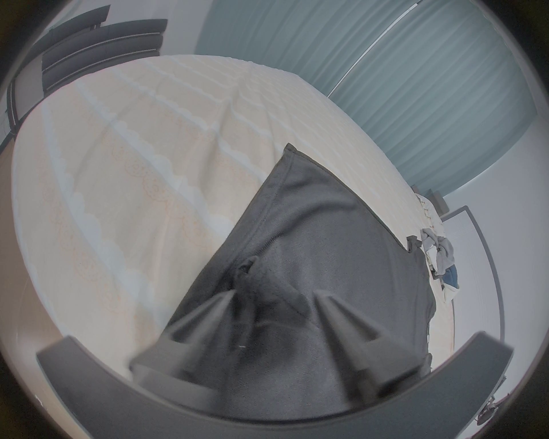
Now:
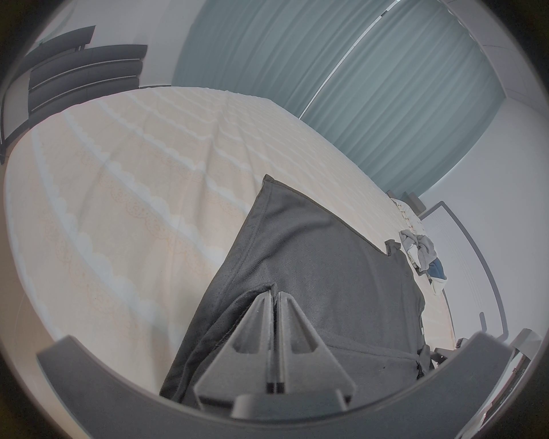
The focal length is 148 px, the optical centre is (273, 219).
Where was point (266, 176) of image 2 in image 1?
[288, 145]
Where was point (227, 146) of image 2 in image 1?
[246, 110]
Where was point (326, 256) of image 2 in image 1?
[347, 242]
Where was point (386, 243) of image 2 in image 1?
[408, 238]
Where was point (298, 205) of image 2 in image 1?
[321, 181]
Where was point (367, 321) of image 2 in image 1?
[380, 321]
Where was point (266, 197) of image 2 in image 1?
[286, 167]
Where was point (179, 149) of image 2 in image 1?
[193, 109]
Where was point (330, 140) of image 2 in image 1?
[357, 123]
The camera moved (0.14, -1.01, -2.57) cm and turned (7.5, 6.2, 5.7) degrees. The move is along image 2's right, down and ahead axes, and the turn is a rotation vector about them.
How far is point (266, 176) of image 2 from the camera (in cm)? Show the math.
In image 1: (288, 145)
Lens distortion: too large to triangulate
Depth ~ 25.0 cm
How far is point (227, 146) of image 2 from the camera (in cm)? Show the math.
In image 1: (246, 110)
Lens distortion: too large to triangulate
Depth ~ 25.2 cm
